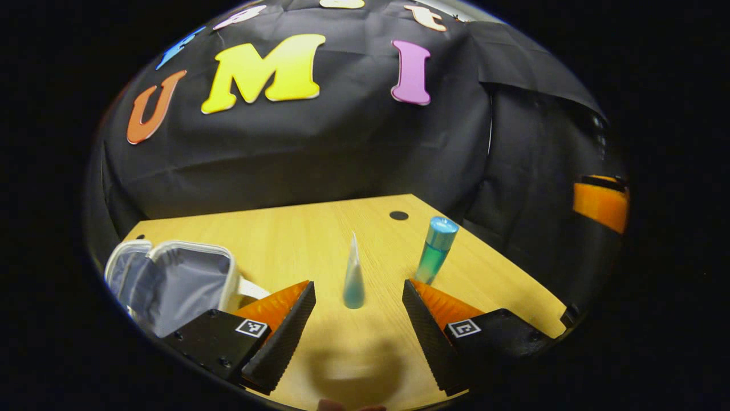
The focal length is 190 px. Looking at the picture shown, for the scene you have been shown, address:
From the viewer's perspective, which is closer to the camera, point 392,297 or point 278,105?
point 392,297

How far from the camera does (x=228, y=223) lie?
1.231 feet

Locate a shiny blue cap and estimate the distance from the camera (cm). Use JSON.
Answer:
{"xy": [441, 232], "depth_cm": 18.3}

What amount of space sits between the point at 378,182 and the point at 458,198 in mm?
368

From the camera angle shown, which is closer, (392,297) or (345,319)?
(345,319)

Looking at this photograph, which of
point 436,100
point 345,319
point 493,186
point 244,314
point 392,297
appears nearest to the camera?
point 244,314

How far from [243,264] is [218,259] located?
0.06m

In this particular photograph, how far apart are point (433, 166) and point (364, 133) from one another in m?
0.27

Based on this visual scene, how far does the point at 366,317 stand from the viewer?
0.653 feet

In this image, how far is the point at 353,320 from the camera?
193mm

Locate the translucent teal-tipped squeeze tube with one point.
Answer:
(354, 277)

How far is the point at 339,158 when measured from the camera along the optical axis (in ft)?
1.51

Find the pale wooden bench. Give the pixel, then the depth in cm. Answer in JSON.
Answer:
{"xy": [296, 234], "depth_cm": 36.4}

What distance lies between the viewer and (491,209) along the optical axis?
58.4 cm

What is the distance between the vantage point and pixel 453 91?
1.455ft

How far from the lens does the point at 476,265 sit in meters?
0.29

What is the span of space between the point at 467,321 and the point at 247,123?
520 millimetres

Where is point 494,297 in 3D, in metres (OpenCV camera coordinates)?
(0.224, 0.174, 0.213)

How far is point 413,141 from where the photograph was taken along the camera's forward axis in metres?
0.50

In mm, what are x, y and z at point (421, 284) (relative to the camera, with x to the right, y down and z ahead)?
(46, 69, 127)
